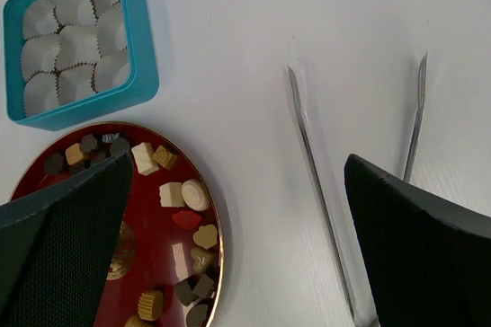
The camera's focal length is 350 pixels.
Question: my fingertips and the teal box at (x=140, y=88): how far apart (inches)?
Answer: 11.7 inches

Question: The red round plate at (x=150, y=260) sideways from the fingers: how far (inches)?
Answer: 4.0 inches to the left

Question: gripper pushed 0.98 inches where it points... still short of the red round plate?
Answer: Yep

